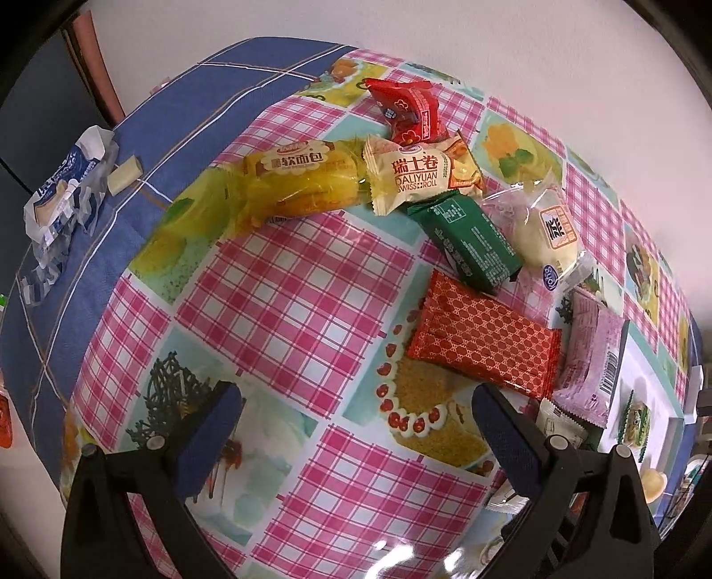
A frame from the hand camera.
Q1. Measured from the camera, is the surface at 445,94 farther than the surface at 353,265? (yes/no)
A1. yes

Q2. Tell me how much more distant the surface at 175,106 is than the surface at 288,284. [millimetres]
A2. about 52 mm

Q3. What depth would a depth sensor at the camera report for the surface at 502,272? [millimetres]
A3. about 159 mm

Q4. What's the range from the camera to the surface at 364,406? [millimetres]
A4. about 155 mm

